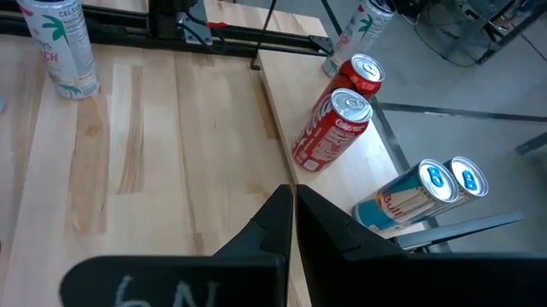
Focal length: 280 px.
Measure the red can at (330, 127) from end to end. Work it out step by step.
True size: about 12.7 cm
Endpoints: (297, 161), (361, 97)
Apparent size = sqrt((361 - 297)^2 + (161 - 97)^2) = 91 px
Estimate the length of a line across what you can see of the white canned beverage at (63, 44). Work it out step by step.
True size: about 5.9 cm
Endpoints: (40, 53), (87, 35)
Apparent size = sqrt((87 - 40)^2 + (53 - 35)^2) = 50 px
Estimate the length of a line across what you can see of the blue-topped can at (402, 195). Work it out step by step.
True size: about 5.7 cm
Endpoints: (393, 180), (418, 221)
Apparent size = sqrt((418 - 393)^2 + (221 - 180)^2) = 48 px
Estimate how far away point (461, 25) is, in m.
3.067
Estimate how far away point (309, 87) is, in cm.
52.3
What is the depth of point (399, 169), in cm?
177.5
